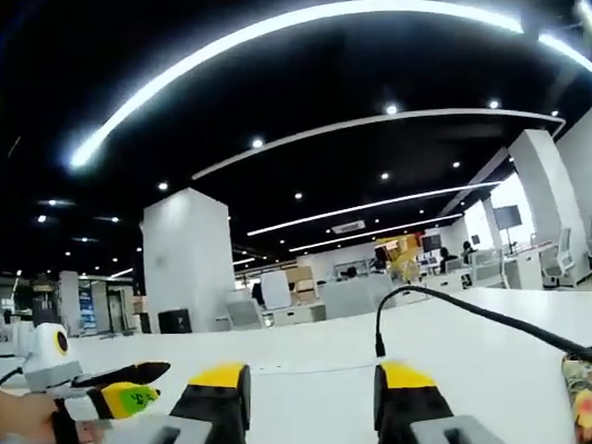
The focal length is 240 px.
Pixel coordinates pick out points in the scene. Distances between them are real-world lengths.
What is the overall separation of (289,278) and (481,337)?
2.833 m

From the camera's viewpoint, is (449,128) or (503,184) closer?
(449,128)

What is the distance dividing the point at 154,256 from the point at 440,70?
171.70 inches

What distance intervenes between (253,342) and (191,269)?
2291 mm

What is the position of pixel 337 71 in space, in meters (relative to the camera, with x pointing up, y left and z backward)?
(1.594, -0.400, -2.072)

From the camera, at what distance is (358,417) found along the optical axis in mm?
177

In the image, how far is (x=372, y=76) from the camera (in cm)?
211.2

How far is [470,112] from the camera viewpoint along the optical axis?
88.25 inches

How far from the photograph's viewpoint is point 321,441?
0.489ft

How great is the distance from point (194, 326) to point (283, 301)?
120.7 centimetres

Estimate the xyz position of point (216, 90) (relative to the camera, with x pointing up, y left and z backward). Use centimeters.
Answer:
(140.0, 84.1, -209.5)

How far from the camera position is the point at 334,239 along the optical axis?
5.290 m

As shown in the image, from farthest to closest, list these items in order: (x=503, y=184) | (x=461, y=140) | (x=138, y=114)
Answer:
(x=503, y=184), (x=461, y=140), (x=138, y=114)

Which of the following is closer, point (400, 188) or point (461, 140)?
point (461, 140)

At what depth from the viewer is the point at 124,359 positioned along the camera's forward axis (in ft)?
1.613

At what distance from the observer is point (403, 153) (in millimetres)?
3609

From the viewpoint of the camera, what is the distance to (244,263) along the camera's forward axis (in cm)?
537.6

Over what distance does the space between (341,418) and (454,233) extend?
21.024 feet

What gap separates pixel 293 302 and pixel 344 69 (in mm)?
2681

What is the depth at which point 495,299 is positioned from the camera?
470mm

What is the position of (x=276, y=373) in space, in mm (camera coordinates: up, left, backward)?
(-277, 40, -368)

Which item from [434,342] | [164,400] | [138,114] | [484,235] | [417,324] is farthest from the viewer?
[484,235]

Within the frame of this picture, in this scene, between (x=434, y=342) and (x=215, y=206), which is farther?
(x=215, y=206)
